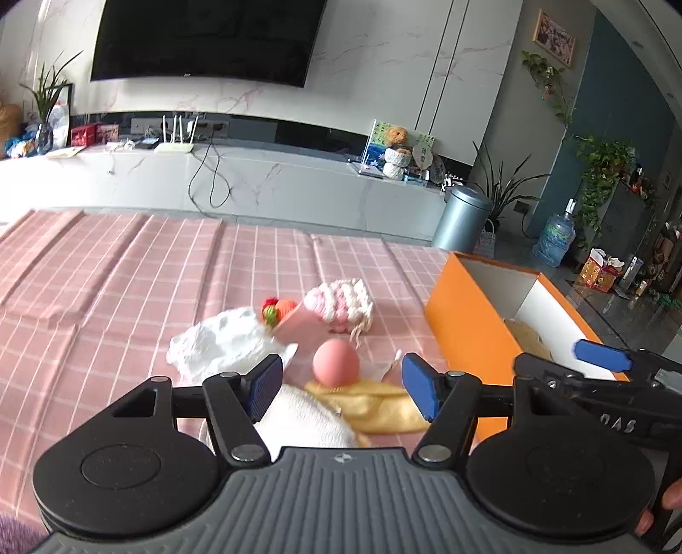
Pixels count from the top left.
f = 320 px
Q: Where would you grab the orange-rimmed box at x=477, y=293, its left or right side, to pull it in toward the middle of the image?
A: left
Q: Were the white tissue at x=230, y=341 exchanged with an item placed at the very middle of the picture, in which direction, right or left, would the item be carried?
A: left
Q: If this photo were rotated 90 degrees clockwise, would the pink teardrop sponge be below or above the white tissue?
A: below
